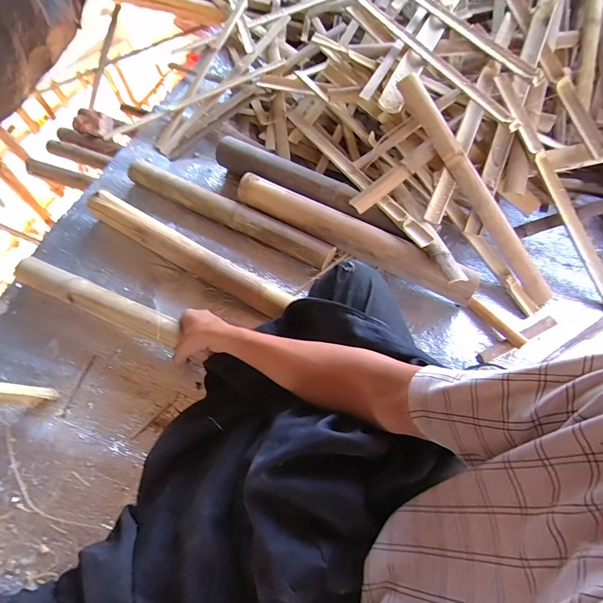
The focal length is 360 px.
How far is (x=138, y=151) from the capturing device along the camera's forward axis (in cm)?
92.7

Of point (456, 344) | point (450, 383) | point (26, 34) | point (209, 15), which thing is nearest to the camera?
point (450, 383)

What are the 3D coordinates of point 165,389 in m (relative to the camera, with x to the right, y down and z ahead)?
(-0.244, 0.157, 0.650)

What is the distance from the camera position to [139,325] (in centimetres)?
64.2

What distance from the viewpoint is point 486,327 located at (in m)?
0.694

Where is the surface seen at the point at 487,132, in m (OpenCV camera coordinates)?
(0.418, -0.380, 0.815)

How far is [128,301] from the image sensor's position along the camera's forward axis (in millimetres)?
660

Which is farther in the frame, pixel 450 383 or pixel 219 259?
pixel 219 259

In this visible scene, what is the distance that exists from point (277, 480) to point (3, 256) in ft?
4.725

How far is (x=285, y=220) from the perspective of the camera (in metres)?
0.766

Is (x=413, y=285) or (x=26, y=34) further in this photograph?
(x=26, y=34)

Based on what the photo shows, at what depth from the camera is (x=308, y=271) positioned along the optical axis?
75.9 centimetres

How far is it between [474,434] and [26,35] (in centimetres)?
138.7

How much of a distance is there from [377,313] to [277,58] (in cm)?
83.3

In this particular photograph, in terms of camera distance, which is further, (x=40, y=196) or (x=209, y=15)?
(x=40, y=196)

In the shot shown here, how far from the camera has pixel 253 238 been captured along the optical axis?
31.03 inches

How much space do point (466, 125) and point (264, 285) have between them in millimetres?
549

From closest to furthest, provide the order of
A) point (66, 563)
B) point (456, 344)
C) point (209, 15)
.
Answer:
point (66, 563) < point (456, 344) < point (209, 15)

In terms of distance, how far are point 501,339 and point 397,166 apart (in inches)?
15.68

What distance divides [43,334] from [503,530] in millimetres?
771

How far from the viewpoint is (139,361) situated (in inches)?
26.29

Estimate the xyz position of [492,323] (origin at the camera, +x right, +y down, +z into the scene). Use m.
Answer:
(0.364, 0.043, 0.689)

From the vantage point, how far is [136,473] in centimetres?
58.2
